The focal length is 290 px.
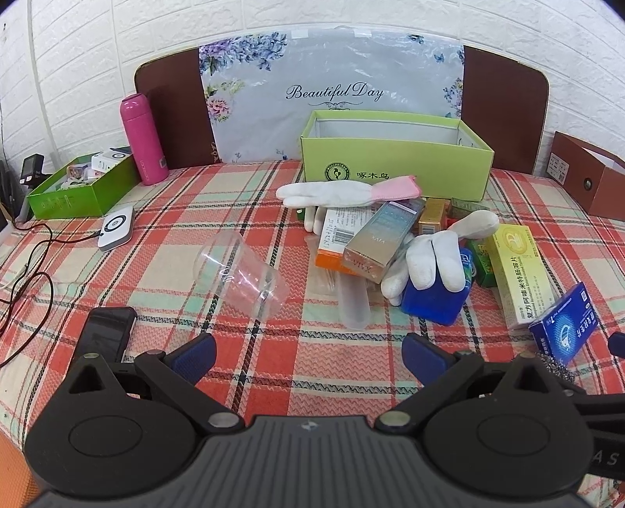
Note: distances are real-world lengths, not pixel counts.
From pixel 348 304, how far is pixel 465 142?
1.268ft

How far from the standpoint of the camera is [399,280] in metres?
0.233

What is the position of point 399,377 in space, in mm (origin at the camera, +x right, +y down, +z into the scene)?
(73, 91, 214)

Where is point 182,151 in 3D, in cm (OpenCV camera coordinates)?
(-27.3, -24.5, 55.4)

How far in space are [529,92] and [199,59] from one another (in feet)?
2.134

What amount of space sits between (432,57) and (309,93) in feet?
0.779

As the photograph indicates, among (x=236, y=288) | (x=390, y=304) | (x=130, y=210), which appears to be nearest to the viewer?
(x=390, y=304)

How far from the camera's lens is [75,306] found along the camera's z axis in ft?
0.929

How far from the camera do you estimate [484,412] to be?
55mm

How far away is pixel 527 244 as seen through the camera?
26.3cm

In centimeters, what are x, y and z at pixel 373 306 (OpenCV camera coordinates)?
(6.2, 4.0, 27.2)

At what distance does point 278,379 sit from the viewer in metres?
0.221

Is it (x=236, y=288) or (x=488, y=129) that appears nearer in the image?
(x=236, y=288)

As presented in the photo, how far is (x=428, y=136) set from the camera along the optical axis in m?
0.474

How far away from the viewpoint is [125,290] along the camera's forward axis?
0.303 metres

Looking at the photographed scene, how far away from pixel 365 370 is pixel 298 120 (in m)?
0.454

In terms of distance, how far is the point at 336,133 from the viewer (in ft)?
1.644

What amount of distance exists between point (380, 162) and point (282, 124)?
23.2 centimetres

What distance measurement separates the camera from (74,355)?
22.9 cm

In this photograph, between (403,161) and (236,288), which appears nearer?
(236,288)

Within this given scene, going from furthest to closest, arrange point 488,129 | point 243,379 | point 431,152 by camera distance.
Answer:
point 488,129 > point 431,152 > point 243,379

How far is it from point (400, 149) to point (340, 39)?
0.789 feet

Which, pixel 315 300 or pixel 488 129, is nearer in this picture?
pixel 315 300
